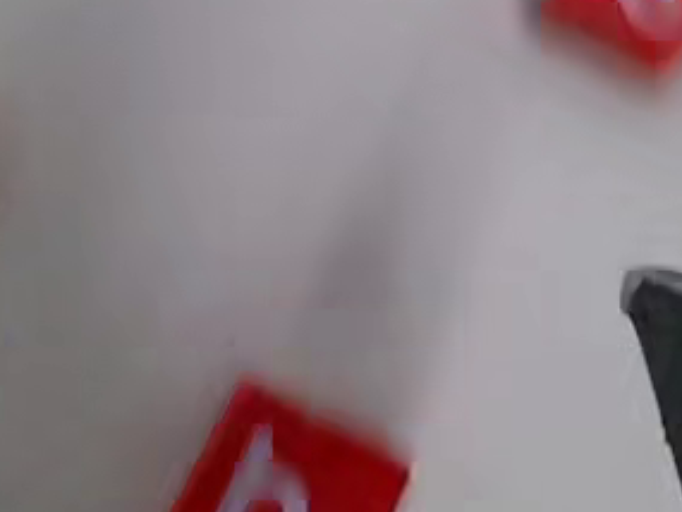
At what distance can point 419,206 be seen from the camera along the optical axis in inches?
6.77

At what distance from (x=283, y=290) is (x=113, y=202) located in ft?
0.109

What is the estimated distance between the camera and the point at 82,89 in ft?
0.542

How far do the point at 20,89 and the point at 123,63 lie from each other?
0.019 metres

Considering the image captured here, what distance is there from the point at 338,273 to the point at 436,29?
2.09 inches

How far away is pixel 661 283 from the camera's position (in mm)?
100

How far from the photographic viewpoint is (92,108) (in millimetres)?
164

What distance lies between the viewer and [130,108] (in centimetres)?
16.6

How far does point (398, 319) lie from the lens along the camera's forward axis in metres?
0.163

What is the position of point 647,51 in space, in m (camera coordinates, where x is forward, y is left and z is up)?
(0.185, -0.057, 0.039)

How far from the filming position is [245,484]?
0.470 feet

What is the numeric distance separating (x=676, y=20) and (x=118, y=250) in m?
0.113

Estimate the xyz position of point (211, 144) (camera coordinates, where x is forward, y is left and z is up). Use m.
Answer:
(0.168, 0.023, 0.020)

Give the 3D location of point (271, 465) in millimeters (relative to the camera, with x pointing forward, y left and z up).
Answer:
(145, 11, -32)

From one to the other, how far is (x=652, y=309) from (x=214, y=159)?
8.8cm

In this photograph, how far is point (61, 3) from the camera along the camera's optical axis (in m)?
0.169

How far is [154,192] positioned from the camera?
163 mm

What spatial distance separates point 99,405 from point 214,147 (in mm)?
51
